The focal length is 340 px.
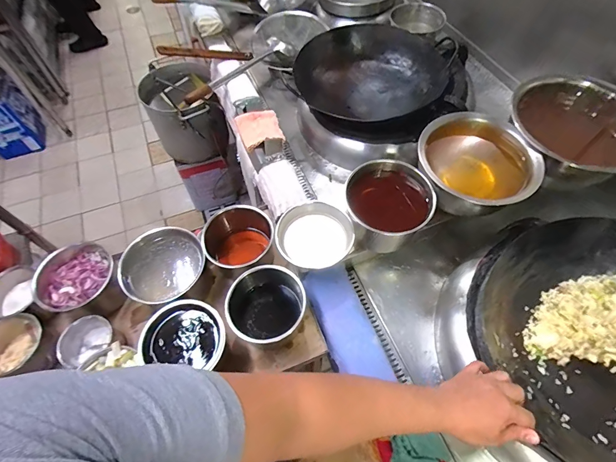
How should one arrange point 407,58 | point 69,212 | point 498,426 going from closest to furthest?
point 498,426 → point 407,58 → point 69,212

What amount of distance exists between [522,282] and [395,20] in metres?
0.996

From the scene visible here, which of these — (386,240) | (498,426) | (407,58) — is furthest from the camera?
(407,58)

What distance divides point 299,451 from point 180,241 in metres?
0.545

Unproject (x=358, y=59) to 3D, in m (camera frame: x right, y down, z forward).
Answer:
(0.158, -0.538, 1.060)

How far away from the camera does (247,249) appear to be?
863 millimetres

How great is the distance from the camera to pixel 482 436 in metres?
0.433

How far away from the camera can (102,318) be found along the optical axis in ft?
2.336

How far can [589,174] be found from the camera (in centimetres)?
79.5

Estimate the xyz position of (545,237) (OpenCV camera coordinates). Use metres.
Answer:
(0.458, 0.012, 0.652)

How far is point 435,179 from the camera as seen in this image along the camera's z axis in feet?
2.517

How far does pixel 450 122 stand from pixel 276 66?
0.668m

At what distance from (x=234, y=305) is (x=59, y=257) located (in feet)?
1.344

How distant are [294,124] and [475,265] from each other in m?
0.699

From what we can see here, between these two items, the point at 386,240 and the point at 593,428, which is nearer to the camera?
the point at 593,428

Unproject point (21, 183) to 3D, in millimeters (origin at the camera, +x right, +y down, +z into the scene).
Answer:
(-1653, -275, 1952)

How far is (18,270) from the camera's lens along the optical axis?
755 mm

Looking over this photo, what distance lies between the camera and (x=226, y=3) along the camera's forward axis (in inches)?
50.92

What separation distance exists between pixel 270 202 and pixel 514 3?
0.988 metres

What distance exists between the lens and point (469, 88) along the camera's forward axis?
0.991 m

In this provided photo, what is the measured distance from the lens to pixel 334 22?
4.204ft

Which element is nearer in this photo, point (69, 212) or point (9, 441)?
point (9, 441)

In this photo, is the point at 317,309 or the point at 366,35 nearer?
the point at 317,309
